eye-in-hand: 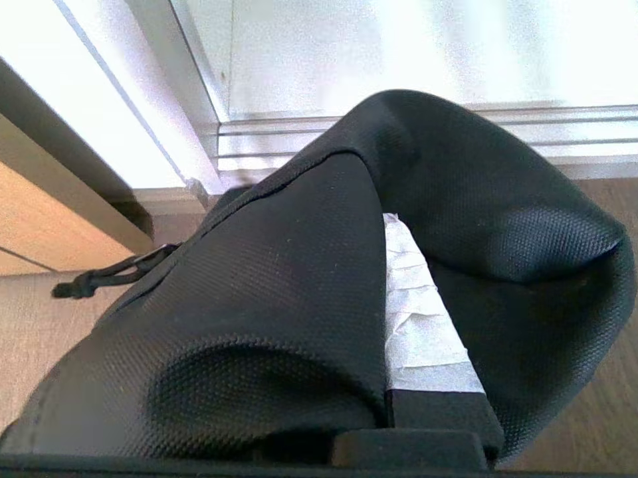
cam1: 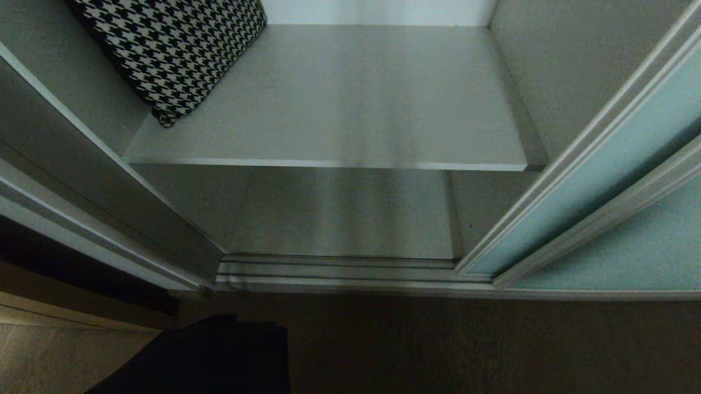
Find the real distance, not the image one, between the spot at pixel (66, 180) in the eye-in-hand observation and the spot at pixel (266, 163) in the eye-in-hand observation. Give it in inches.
11.5
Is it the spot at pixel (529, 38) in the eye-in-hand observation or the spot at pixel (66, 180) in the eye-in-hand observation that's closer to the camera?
spot at pixel (66, 180) in the eye-in-hand observation
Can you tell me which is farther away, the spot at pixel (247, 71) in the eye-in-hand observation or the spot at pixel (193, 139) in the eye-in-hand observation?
spot at pixel (247, 71) in the eye-in-hand observation
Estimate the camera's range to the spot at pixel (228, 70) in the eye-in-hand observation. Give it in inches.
27.9
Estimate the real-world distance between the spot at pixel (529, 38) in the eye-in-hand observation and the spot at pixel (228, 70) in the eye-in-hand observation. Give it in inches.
20.1
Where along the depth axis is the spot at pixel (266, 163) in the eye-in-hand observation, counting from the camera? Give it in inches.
26.5
